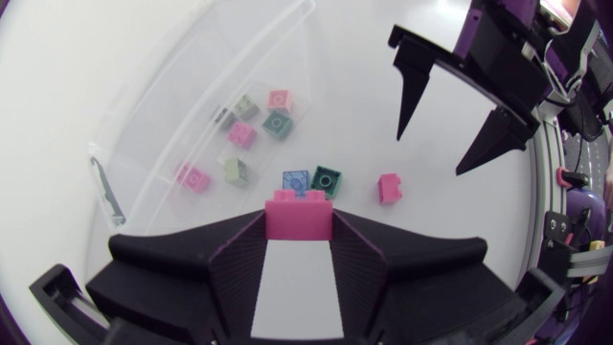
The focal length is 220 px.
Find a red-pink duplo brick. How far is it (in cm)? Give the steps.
Position in the image: (299, 213)
Edges: (298, 197), (298, 240)
Span in pixels = 240 − 197 = 43 px
Actual span ≈ 2.1 cm
Depth = focal length × actual span ÷ span in pixels = 220 × 2.1 ÷ 43 = 10.7 cm
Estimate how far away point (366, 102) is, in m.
0.306
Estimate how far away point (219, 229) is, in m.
0.066
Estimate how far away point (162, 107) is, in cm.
25.9
